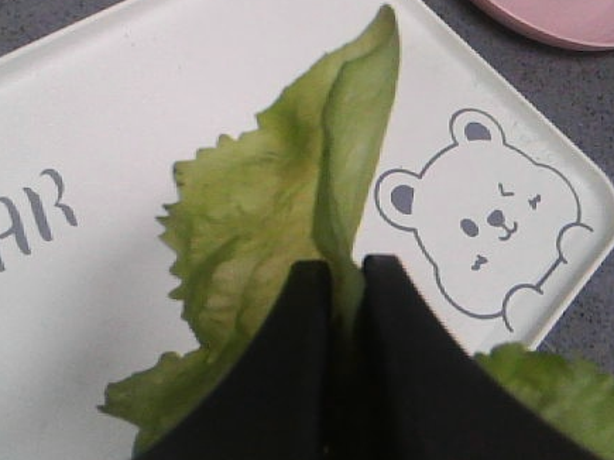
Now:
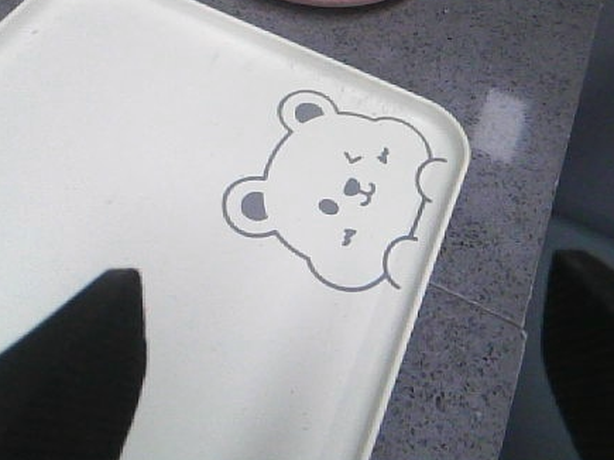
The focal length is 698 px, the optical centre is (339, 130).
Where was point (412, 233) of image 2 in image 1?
[539, 285]
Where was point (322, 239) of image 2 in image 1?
[454, 254]
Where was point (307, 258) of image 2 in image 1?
[435, 266]
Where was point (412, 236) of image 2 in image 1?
[539, 288]
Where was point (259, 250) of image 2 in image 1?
[395, 240]
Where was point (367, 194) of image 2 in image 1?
[508, 230]
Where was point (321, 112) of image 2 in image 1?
[489, 137]
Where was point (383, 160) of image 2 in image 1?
[533, 205]
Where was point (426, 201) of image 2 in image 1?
[562, 260]
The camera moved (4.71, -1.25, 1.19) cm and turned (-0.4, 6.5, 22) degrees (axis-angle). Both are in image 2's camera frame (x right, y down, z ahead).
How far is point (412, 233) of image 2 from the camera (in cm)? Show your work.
Same point in image 1: (539, 285)
Lens distortion: small
Without the rotation = (539, 285) rotated by (0.4, -6.5, -22) degrees = (498, 207)
Parallax in x = 498 - 412 = 86 px
Pixels from centre = 498 - 339 = 159 px
Depth = (focal length * move right - pixels from centre * move ahead) / parallax = (698 * 4.71 - 159 * 1.19) / 86 = (3287.58 - 189.21) / 86 = 3098.37 / 86 = 36.0 cm
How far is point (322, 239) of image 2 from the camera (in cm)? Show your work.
Same point in image 1: (454, 254)
Lens distortion: small
Without the rotation = (454, 254) rotated by (0.4, -6.5, -22) degrees = (412, 211)
Parallax in x = 412 - 322 = 90 px
Pixels from centre = 412 - 339 = 73 px
Depth = (focal length * move right - pixels from centre * move ahead) / parallax = (698 * 4.71 - 73 * 1.19) / 90 = (3287.58 - 86.87) / 90 = 3200.71 / 90 = 35.6 cm
